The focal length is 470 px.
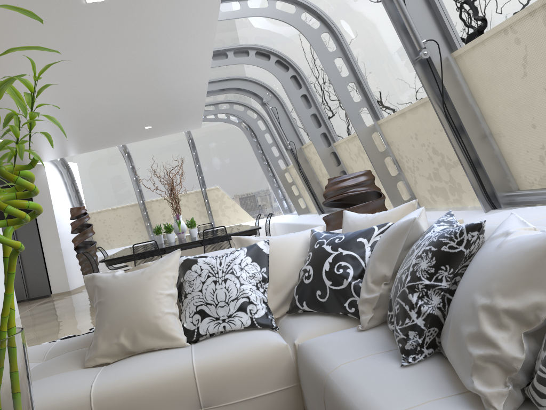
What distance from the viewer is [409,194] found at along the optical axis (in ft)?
16.9

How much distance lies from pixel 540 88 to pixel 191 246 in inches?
213

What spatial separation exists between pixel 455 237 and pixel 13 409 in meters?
1.38

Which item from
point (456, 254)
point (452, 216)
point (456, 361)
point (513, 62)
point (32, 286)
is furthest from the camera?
point (32, 286)

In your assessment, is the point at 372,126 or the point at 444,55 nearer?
the point at 444,55

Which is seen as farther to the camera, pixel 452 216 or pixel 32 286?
pixel 32 286

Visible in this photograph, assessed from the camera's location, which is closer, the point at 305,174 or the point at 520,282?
the point at 520,282

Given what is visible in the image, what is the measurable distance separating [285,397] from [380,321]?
58 centimetres

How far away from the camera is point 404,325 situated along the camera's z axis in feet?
5.51

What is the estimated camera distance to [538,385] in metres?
1.14

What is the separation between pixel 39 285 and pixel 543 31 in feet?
35.0

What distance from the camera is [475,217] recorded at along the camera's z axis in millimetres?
3616

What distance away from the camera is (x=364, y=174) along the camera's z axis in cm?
418

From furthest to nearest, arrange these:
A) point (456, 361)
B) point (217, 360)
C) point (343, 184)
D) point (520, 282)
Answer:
point (343, 184), point (217, 360), point (456, 361), point (520, 282)

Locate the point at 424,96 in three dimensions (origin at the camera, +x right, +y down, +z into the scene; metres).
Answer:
(1.33, -0.95, 4.13)

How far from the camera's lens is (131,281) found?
2570mm

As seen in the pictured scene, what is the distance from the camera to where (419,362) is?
1.62 metres

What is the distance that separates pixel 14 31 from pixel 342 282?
134 inches

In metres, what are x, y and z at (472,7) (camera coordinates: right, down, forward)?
(1.33, -1.31, 3.14)

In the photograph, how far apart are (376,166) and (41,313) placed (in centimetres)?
647

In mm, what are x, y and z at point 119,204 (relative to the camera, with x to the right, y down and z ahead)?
(-3768, -7, 11623)

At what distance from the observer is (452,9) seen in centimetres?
332

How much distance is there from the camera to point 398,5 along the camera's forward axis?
11.0 feet
